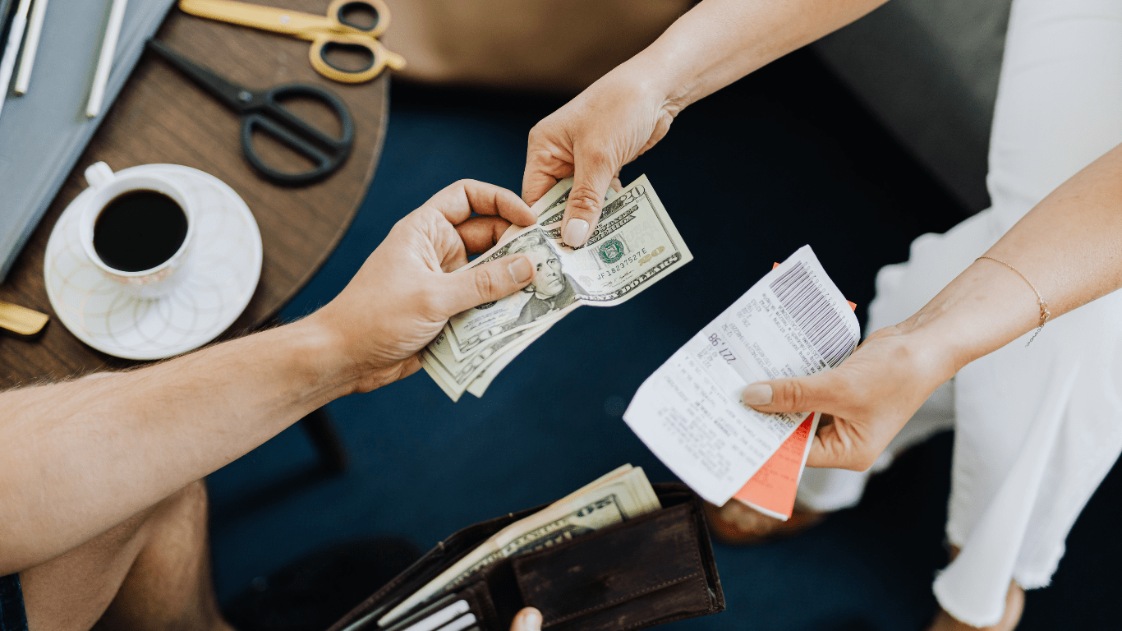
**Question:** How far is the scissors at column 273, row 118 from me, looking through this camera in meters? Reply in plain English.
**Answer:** The distance between the lens and the scissors at column 273, row 118 is 0.536 metres.

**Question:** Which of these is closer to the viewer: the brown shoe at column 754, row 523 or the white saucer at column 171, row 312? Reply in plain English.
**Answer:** Between the white saucer at column 171, row 312 and the brown shoe at column 754, row 523, the nearer to the camera turns out to be the white saucer.

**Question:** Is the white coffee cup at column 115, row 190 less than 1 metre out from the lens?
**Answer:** yes

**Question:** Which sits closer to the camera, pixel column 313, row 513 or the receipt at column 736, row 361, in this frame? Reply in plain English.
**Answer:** Measured from the camera, the closer of pixel column 313, row 513 and the receipt at column 736, row 361 is the receipt at column 736, row 361.

